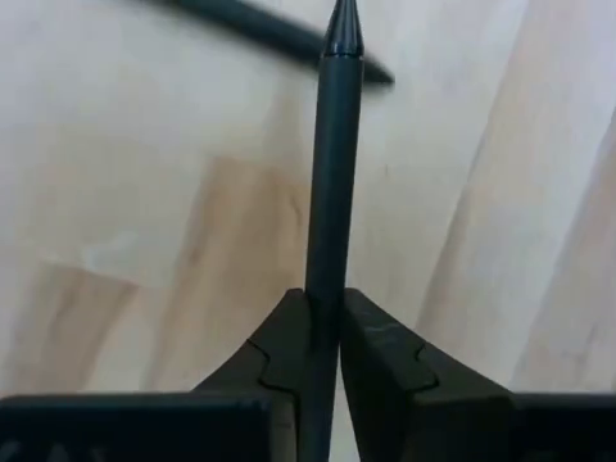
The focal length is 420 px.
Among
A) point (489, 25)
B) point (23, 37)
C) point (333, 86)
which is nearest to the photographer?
point (333, 86)

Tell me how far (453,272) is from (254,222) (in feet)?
0.245

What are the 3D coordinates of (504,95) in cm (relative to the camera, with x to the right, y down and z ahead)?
(6.9, -4.7, 14.9)

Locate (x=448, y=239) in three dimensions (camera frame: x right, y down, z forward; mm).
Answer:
(50, 3, 152)

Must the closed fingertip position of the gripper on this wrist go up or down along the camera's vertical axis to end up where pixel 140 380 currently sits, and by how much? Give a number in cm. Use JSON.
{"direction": "down", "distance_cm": 3.0}

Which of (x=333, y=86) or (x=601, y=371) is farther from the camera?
(x=601, y=371)

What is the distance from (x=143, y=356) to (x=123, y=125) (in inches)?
2.94

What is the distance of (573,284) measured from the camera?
6.47 inches

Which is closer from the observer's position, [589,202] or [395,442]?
[395,442]

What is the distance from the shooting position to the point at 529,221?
15.7cm

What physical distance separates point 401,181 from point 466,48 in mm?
50

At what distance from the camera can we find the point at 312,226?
0.327 feet

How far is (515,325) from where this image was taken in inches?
6.36

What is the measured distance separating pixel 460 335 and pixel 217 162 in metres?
0.108

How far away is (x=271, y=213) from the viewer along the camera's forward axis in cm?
13.8

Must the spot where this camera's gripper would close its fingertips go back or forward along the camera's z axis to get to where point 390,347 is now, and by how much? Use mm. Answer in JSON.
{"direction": "back", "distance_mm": 37}

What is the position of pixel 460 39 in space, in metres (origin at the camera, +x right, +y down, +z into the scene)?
(0.051, -0.065, 0.144)

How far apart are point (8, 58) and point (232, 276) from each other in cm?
9.3

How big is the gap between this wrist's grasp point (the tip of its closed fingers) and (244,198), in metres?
0.047

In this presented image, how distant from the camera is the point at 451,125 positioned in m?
0.147

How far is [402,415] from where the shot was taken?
0.063 meters

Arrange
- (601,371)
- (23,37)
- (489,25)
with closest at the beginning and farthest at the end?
(23,37) < (489,25) < (601,371)

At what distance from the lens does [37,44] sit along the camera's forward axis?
11.8 cm

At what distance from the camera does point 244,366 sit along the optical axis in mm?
65

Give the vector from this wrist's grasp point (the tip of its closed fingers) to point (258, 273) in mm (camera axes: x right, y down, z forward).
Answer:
(-21, -6, 29)

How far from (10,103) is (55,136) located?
1.5 centimetres

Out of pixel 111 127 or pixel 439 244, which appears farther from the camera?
pixel 439 244
